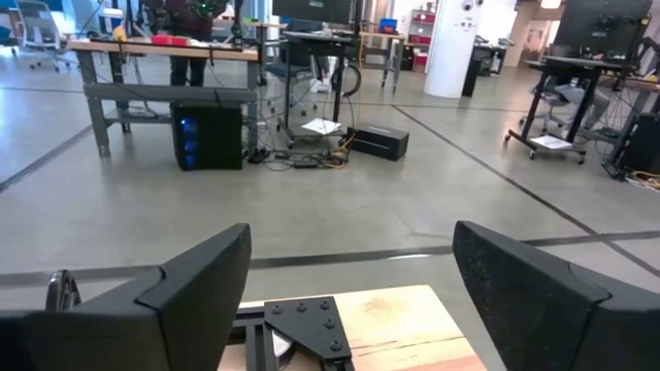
<question>Work out how far the surface at (330, 67) is from the camera's viewpoint.</question>
<answer>3.09 meters</answer>
<question>How far are the surface at (204, 214) and the surface at (330, 67) from each other?</question>
<answer>1.89 meters</answer>
<question>Checking: how far is the surface at (653, 255) from my camera right now?</question>
<answer>1.79 meters</answer>
<question>Okay, the surface at (204, 214) versus the surface at (290, 126): which one's closer to the camera?</question>
<answer>the surface at (204, 214)</answer>
